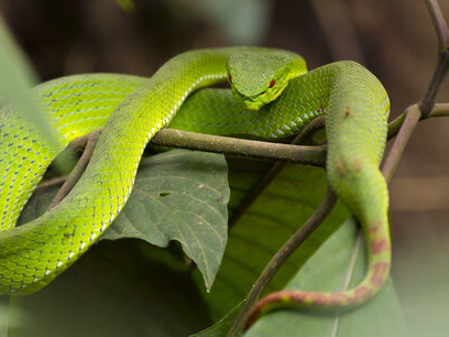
Give the depth of the large leaf at (x=173, y=207) relative to the camera. A rough figure will do. Answer: about 38 centimeters
From the camera, how far is the point at (x=221, y=231)? A rough figure will do. Answer: about 36 centimeters
Estimate how far from the lens the point at (x=161, y=102) is. A rough figure will do. Answer: about 45 centimeters
What depth does the camera see the point at (x=195, y=209) at? A rough figure will do. Answer: about 37 centimeters
Range to the point at (x=236, y=272)? A rough figure will do. Answer: about 43 centimeters
